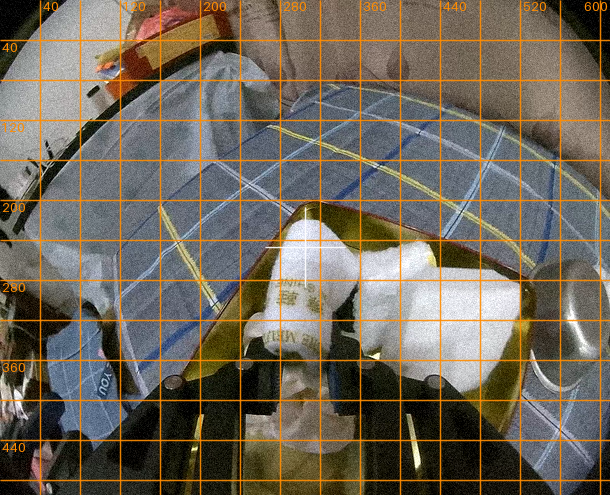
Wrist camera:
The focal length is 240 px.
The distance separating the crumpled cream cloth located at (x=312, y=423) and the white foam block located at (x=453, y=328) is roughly 0.089 m.
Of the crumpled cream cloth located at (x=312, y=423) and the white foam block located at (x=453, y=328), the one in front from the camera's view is the white foam block.
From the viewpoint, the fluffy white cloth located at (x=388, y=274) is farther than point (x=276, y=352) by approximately 0.031 m.
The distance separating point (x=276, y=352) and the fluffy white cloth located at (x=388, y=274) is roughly 0.068 m.
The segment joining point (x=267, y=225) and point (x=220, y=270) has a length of 0.063 m.
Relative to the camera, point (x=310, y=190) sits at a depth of 0.239 m.
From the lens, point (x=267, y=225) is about 0.224 m away.
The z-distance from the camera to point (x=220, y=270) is 0.208 m.
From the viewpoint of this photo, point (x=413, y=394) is 0.065 m away.
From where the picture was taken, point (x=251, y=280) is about 0.142 m away.
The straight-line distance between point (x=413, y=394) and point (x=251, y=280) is 0.109 m.
